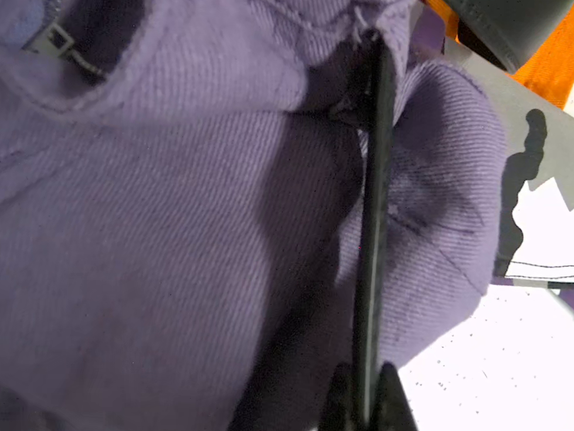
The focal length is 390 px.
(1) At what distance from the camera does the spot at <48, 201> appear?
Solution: 9.6 centimeters
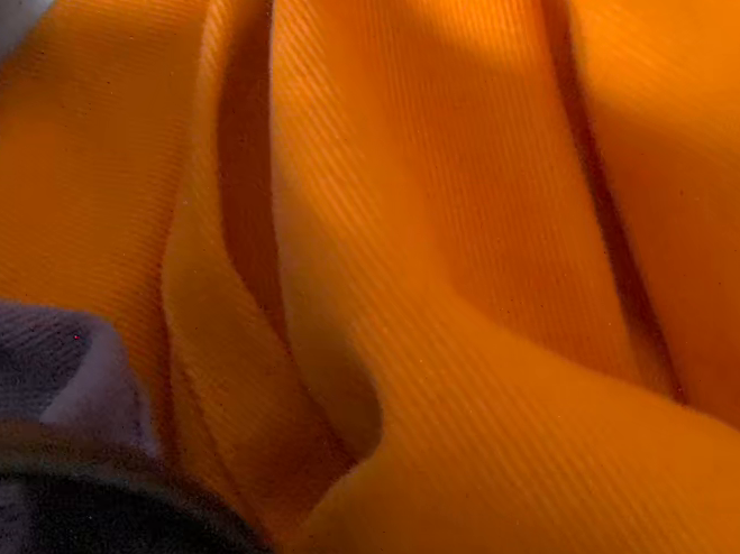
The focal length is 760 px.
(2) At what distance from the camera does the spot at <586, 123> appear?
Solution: 13.3 centimeters
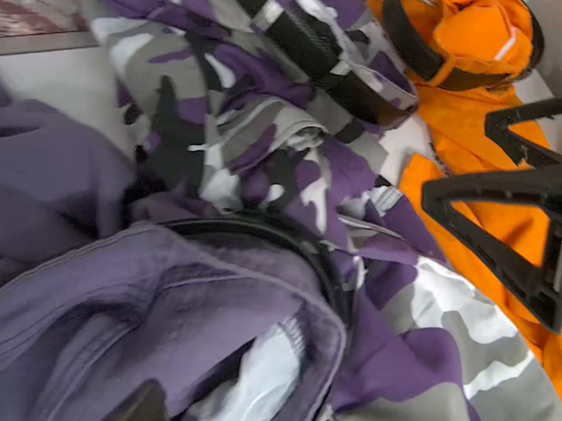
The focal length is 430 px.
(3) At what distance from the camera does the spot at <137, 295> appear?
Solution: 33.1 centimeters
